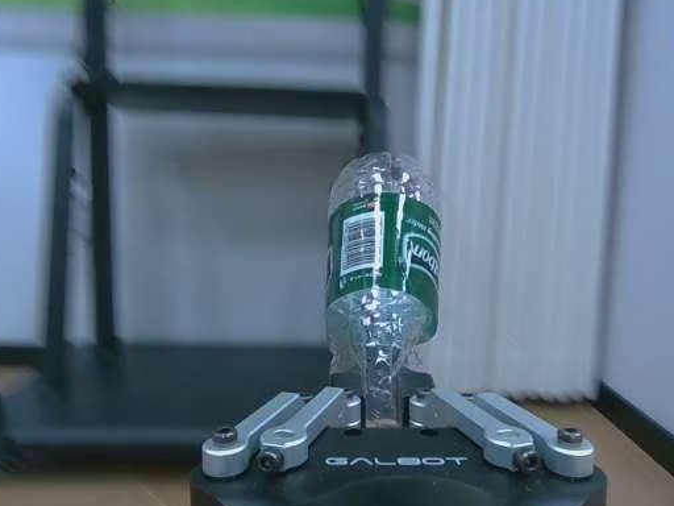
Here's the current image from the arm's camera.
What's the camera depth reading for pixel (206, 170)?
1.114 m
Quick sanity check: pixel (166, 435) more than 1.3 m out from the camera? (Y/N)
N
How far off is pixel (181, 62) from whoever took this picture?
1.088 m
